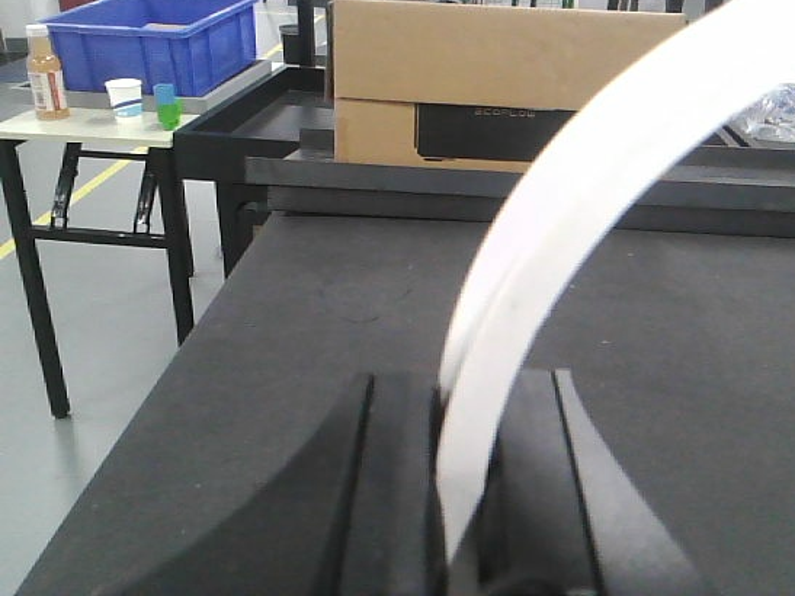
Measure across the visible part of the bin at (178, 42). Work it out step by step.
Actual size ≈ 46.3 cm
Edges: (52, 36), (255, 47)
Apparent size = sqrt((255 - 52)^2 + (47 - 36)^2) = 203 px
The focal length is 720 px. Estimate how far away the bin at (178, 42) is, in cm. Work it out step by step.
Distance = focal length * actual size / apparent size = 720 * 46.3 / 203 = 164.2 cm
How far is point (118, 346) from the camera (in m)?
1.952
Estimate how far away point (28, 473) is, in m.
1.540
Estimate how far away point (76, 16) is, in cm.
160.5
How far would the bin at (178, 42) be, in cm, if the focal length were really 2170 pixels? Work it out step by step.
Distance = focal length * actual size / apparent size = 2170 * 46.3 / 203 = 494.9 cm
